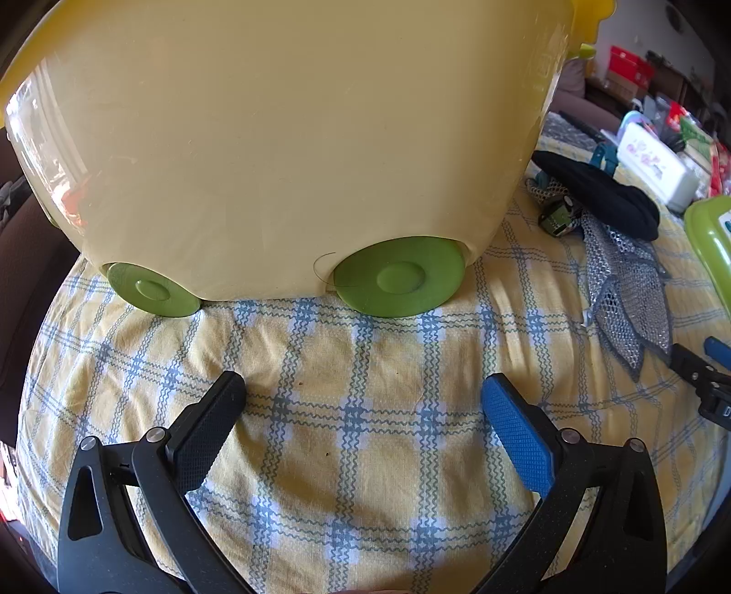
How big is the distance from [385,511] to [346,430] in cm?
3.5

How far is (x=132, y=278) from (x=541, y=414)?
0.577ft

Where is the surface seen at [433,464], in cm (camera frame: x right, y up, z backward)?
(2.5, -6.1, -8.7)

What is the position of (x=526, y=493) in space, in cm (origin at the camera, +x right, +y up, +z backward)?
(6.4, -7.8, -7.6)

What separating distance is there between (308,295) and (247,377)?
44 mm

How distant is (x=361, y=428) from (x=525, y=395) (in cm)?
7.0

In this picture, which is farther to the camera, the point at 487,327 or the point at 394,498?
the point at 487,327

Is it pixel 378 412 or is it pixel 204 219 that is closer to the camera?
pixel 204 219

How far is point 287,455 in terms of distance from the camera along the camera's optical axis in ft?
0.30

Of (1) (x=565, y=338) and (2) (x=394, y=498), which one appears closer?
(2) (x=394, y=498)

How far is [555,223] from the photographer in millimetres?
161

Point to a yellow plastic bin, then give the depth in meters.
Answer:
(283, 136), 0.057 meters

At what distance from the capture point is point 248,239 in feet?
0.27

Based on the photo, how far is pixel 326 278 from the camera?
0.10m

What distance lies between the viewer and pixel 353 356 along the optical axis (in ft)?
0.38

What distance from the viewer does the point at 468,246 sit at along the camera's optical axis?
0.10 m

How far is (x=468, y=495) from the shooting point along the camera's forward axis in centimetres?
7.8

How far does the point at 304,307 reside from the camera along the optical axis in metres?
0.13
